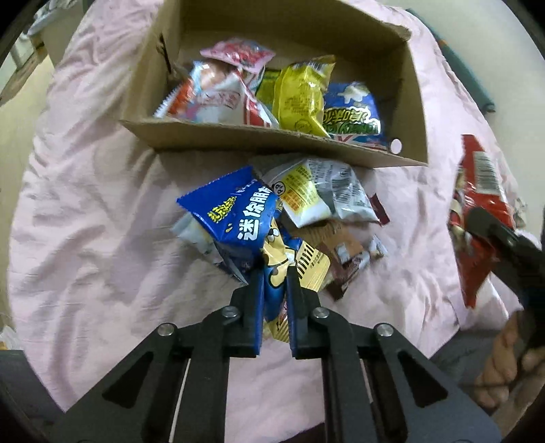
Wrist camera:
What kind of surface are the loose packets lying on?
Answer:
They are lying on a rumpled, pale pink fabric that looks like bedding.
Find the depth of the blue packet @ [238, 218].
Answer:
Approximately 119 millimetres.
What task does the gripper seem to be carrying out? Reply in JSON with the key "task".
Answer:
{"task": "picking up snack packets, probably to put them in the cardboard box"}
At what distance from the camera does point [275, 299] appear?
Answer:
It's 108 millimetres away.
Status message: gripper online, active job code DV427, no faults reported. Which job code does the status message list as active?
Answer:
The active job code is DV427.
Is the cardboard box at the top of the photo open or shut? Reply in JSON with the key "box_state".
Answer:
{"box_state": "open"}
